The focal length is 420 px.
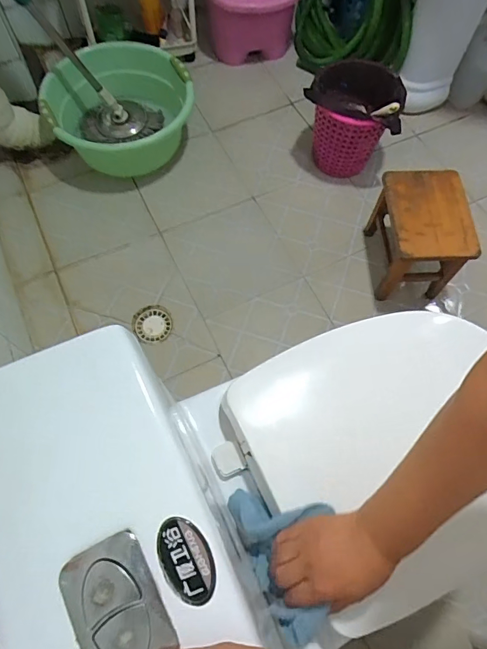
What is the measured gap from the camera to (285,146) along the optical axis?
127.8 centimetres

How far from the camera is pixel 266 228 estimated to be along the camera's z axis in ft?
3.805

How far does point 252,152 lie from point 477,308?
30.44 inches

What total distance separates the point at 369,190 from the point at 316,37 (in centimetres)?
57.2

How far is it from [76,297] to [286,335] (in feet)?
1.747

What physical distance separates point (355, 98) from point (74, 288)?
879 mm

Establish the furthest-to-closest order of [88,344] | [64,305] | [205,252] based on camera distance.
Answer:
[205,252] > [64,305] > [88,344]

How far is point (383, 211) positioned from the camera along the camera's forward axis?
1057 millimetres

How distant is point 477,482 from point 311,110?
124.9 centimetres

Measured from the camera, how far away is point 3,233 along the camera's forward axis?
3.630 ft

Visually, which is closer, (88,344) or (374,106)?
(88,344)

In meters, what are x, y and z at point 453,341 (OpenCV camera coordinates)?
(0.305, 0.025, 0.607)

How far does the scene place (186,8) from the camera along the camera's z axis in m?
1.308

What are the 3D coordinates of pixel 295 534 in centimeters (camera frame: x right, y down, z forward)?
(5.7, 23.1, 45.7)

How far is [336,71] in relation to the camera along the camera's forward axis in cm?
106.7

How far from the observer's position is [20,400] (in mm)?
295

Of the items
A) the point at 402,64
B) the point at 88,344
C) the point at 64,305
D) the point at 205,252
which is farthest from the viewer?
the point at 402,64

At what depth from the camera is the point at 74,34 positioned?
4.564ft

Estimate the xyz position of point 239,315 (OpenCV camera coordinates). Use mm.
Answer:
(-9, -24, 1045)

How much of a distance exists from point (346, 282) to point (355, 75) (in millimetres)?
524

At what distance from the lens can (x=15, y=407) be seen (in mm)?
294

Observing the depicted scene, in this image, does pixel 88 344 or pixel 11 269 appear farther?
pixel 11 269

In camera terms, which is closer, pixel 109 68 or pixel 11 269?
pixel 11 269
